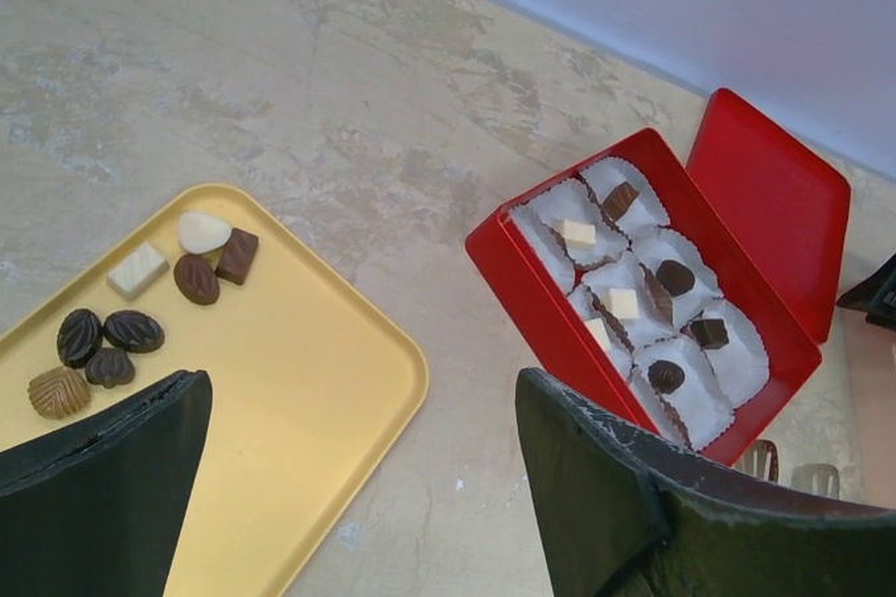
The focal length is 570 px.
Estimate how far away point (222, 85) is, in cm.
44.6
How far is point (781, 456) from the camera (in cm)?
49.7
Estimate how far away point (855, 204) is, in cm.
67.0
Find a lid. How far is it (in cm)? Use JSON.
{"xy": [776, 193], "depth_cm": 62.5}
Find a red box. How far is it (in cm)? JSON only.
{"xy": [527, 292], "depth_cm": 42.5}
